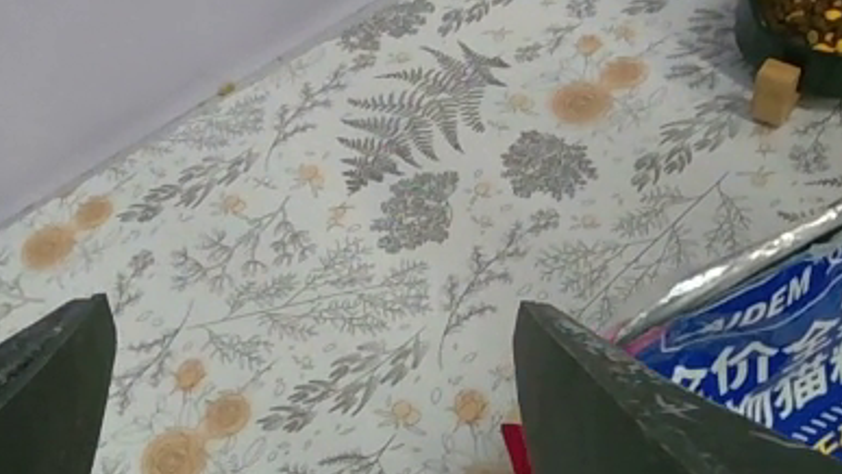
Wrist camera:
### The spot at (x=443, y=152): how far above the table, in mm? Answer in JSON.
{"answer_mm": 0}

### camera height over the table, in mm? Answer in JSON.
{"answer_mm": 495}

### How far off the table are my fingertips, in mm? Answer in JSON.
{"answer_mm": 369}

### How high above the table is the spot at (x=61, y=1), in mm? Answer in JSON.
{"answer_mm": 132}

